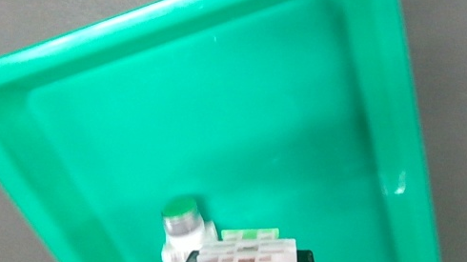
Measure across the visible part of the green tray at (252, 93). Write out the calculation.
Physical size ≈ 26.7 cm
Edge pixels: (8, 193), (419, 127)
Apparent size = √((419 − 8)² + (193 − 127)²) = 416 px
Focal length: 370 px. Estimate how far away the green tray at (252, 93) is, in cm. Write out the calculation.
Depth = focal length × physical size ÷ apparent size = 370 × 26.7 ÷ 416 = 23.7 cm
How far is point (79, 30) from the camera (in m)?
0.204
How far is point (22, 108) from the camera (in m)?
0.237
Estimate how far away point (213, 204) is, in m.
0.280
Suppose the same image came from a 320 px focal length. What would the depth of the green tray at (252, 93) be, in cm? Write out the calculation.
Depth = focal length × physical size ÷ apparent size = 320 × 26.7 ÷ 416 = 20.5 cm
